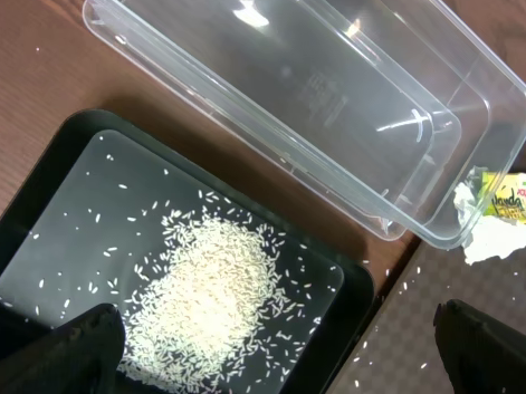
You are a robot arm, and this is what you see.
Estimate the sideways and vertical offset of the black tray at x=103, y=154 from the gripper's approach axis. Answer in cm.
13.3 cm left / 2.4 cm down

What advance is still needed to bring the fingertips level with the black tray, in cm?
19.3 cm

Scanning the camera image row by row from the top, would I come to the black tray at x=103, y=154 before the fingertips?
yes

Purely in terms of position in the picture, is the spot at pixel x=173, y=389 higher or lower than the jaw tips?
lower

